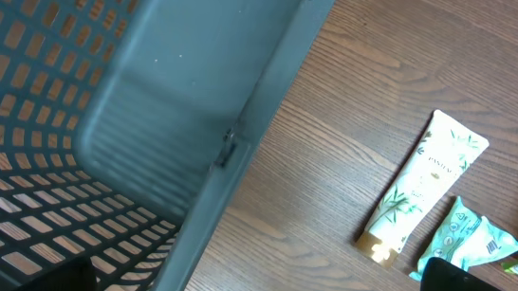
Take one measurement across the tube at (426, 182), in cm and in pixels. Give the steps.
True size: about 21.2 cm
Edge pixels: (376, 262), (462, 126)
Size in the image = sqrt((462 - 376)^2 + (262 - 126)^2) = 161 px
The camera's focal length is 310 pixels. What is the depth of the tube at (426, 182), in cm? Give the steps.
Depth = focal length * true size / size in the image = 310 * 21.2 / 161 = 40.8 cm
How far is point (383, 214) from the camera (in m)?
0.384
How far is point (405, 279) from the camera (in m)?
0.409
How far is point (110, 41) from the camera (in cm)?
43.2
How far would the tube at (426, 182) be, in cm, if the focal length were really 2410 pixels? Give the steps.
Depth = focal length * true size / size in the image = 2410 * 21.2 / 161 = 317.3 cm
